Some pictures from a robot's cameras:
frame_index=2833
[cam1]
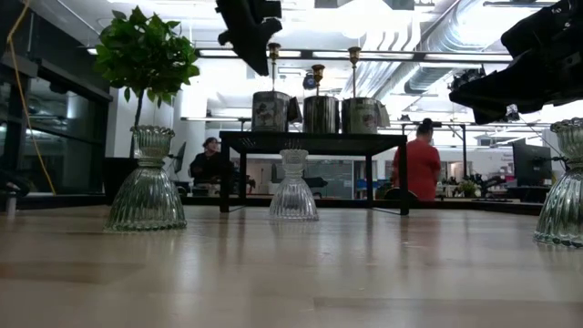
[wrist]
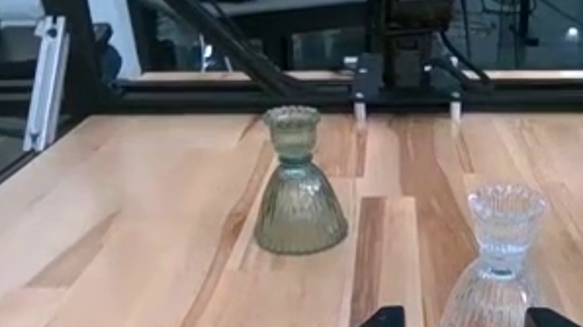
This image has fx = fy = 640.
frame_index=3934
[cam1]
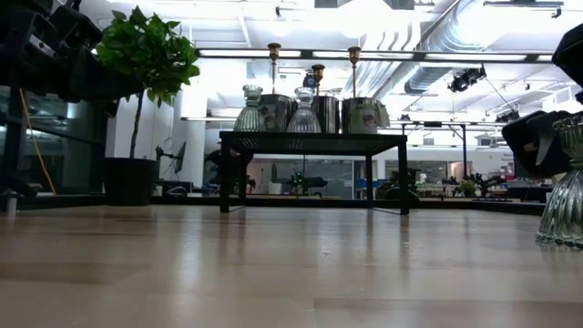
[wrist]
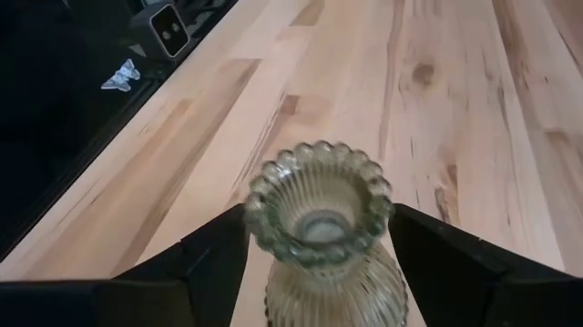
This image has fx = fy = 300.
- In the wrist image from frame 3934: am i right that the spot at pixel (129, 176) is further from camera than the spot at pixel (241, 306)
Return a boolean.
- true
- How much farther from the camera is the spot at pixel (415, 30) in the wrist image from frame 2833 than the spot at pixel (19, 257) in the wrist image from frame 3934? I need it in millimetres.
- 503 millimetres
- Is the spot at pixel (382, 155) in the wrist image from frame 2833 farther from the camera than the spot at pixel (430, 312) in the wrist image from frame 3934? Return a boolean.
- true
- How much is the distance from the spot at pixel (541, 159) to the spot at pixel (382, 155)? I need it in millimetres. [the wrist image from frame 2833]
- roughly 154 millimetres
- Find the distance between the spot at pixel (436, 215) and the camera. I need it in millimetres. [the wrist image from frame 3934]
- roughly 169 millimetres
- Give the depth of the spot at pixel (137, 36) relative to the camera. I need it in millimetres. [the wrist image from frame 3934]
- roughly 303 millimetres
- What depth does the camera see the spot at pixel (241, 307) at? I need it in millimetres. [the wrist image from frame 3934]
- roughly 157 millimetres
